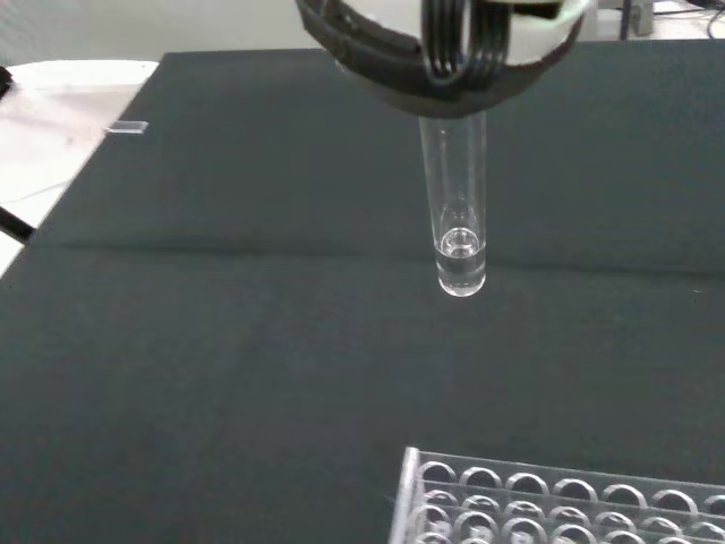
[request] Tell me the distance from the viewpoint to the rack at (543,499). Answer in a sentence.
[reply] Its depth is about 423 millimeters.
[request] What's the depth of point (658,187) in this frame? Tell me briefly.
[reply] About 595 millimeters.
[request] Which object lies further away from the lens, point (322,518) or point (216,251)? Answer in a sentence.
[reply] Point (216,251), it's more distant.
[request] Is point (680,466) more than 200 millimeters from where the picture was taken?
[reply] yes
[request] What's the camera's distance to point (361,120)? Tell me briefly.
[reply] About 722 millimeters from the camera.
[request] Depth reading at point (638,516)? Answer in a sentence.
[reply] The depth is 410 millimeters.
